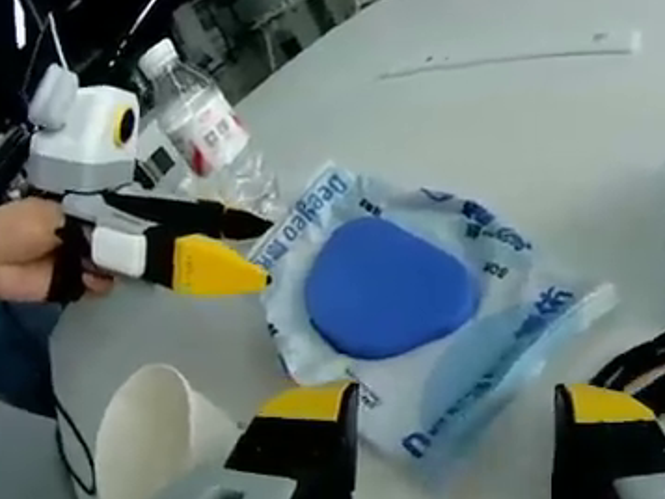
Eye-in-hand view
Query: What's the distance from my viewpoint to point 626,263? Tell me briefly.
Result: Close to 13.7 centimeters.
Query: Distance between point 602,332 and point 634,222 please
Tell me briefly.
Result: roughly 6.2 centimeters
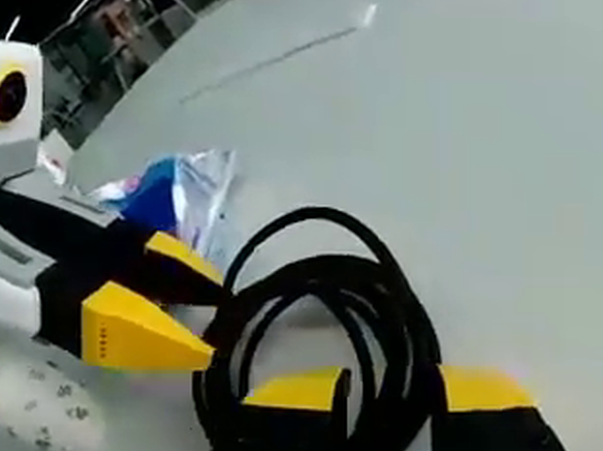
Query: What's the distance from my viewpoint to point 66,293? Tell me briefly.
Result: Close to 12.7 centimeters.
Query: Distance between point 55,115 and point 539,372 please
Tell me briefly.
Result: roughly 562.4 centimeters
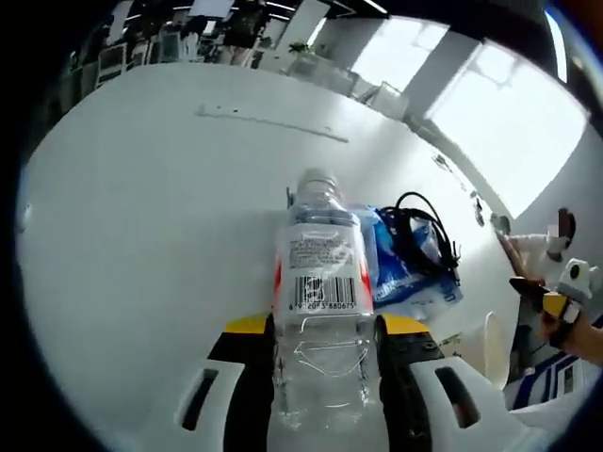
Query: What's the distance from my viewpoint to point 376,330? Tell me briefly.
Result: Close to 9.1 centimeters.
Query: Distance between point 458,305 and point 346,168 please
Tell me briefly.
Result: roughly 27.2 centimeters
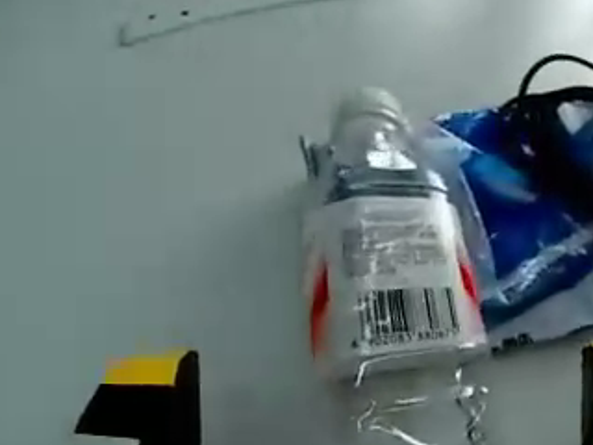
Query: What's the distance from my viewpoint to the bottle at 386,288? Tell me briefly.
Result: Close to 10.6 centimeters.
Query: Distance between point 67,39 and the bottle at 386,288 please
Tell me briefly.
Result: roughly 39.6 centimeters
